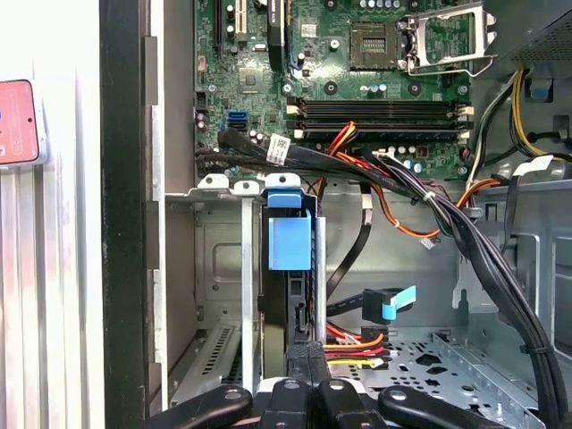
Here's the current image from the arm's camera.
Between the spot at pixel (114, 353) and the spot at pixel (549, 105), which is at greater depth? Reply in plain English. Out of the spot at pixel (114, 353) and the spot at pixel (549, 105), the one further from the camera is the spot at pixel (549, 105).
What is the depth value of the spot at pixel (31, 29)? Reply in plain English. Seen from the camera, the spot at pixel (31, 29) lies at a depth of 32.5 cm.
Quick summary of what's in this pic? A top-down view into an open computer case with a green motherboard, bundled black and coloured cables, blue plastic parts and a black gripper at the bottom edge.
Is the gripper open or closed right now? Looks closed
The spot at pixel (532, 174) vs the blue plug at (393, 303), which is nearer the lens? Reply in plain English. Looking at the spot at pixel (532, 174) and the blue plug at (393, 303), the camera sits closer to the blue plug at (393, 303).
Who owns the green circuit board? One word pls Unknown
